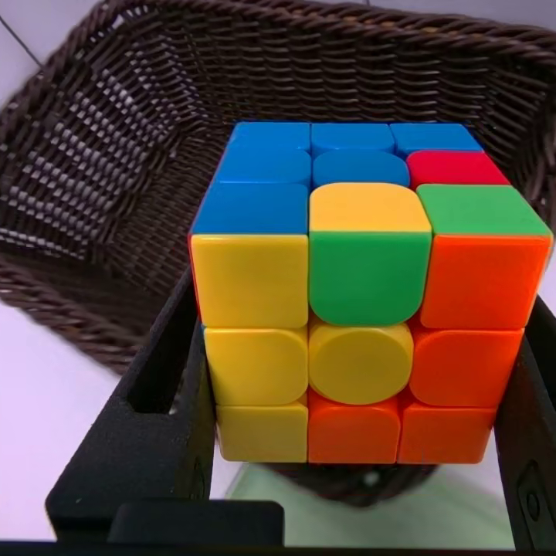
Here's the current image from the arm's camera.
For the puzzle cube @ x=368, y=222, the width is 0.019 m.
Seen from the camera, the dark basket lies at a depth of 0.325 m.
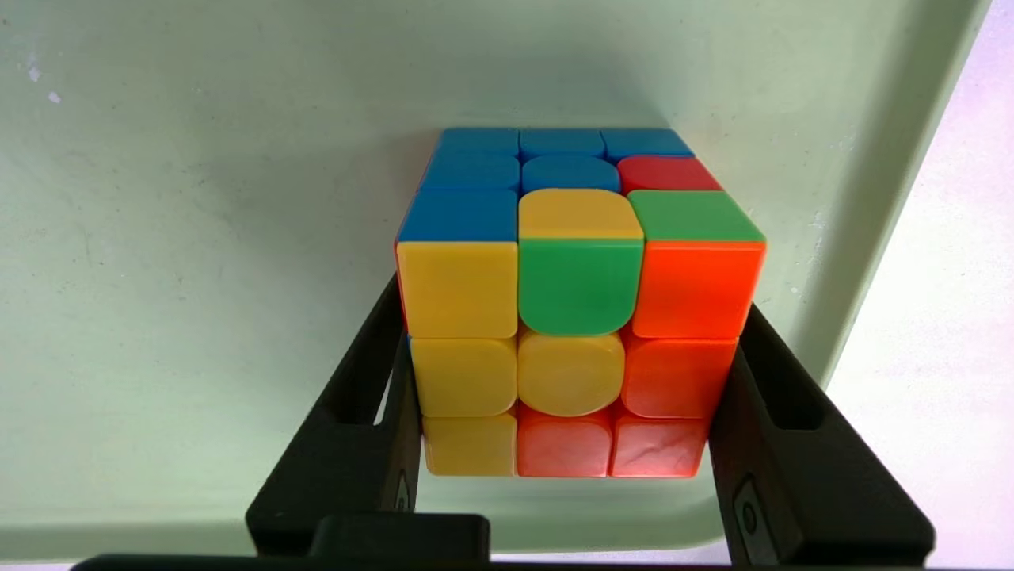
For the small multicoloured puzzle cube, the width is 0.058 m.
Seen from the camera, the small multicoloured puzzle cube lies at a depth of 0.081 m.
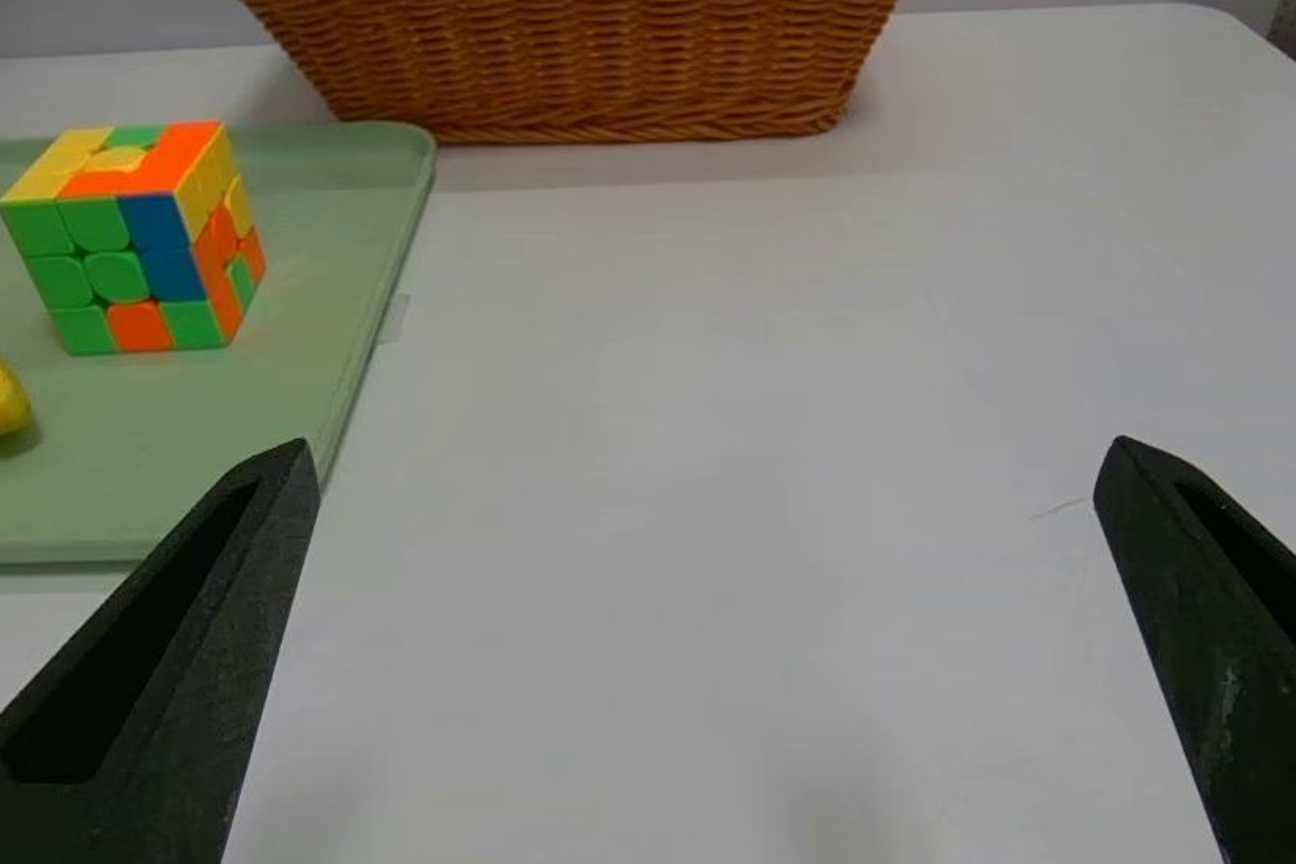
Seen from the camera, the small multicoloured puzzle cube lies at a depth of 0.302 m.
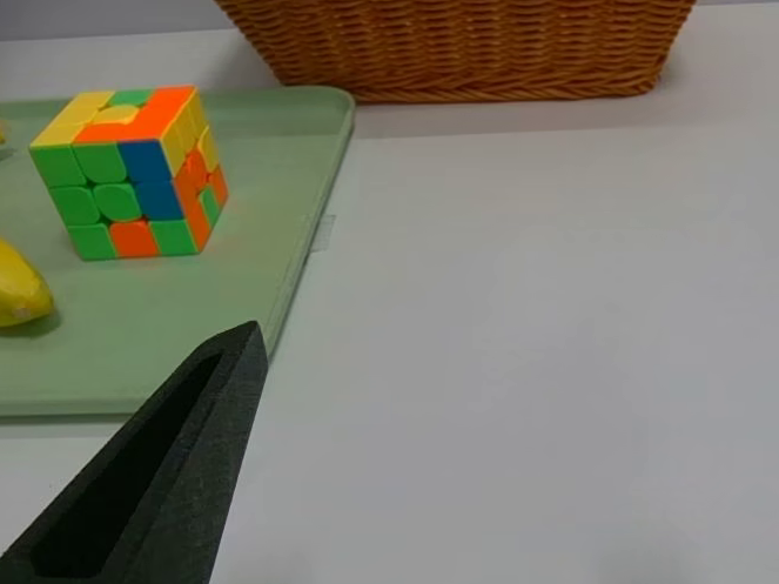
Seen from the camera, the orange-tan basket lies at a depth of 0.411 m.
